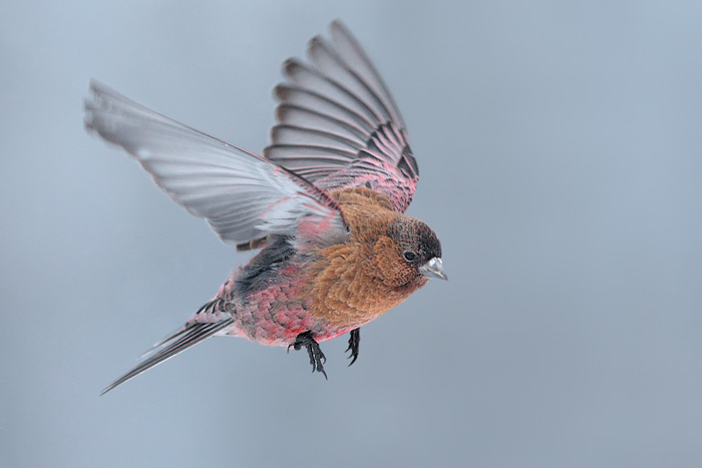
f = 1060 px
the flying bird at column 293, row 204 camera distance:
40.8 centimetres
